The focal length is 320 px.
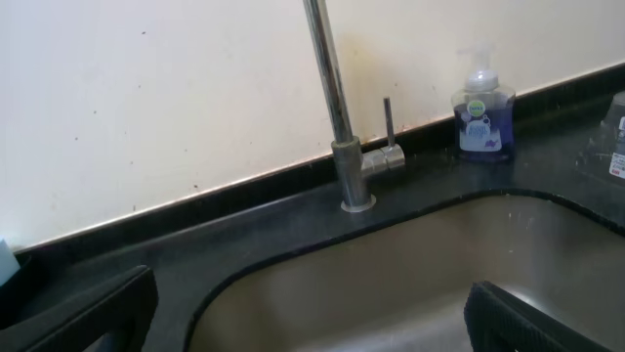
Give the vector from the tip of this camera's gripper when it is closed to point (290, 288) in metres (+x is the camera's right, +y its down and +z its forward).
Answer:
(-0.024, 0.094, 0.278)

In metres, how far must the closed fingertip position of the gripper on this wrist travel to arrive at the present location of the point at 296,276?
0.286

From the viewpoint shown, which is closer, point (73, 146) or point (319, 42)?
point (319, 42)

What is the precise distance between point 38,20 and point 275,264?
384 mm

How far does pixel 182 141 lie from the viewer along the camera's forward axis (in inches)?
17.22

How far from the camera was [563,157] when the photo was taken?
1.280ft

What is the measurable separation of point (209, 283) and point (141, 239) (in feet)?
0.601

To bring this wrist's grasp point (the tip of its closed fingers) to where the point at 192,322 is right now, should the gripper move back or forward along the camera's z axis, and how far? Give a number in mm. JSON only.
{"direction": "forward", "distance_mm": 214}

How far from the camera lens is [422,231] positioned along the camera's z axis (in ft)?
1.243

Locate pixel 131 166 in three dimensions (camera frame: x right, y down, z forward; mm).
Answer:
(-248, -17, 439)

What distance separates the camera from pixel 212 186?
47.0 cm

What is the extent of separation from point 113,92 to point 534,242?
0.537 meters

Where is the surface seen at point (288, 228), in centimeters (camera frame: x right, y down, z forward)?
(-2.8, 6.2, 40.7)

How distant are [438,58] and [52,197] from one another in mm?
575

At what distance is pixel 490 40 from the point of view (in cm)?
45.8

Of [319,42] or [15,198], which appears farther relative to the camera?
[15,198]

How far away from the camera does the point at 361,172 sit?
38.9cm

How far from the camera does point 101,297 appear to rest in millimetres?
76

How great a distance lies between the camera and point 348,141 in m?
0.378

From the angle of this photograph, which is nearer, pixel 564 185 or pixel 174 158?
pixel 564 185

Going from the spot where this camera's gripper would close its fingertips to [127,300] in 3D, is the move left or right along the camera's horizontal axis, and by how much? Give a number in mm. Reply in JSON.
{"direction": "left", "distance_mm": 48}

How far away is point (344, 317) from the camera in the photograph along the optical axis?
403mm

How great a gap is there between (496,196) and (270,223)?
28.0cm

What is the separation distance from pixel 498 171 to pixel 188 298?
39.7 cm

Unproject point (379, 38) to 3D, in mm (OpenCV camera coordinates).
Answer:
(92, -189, 430)
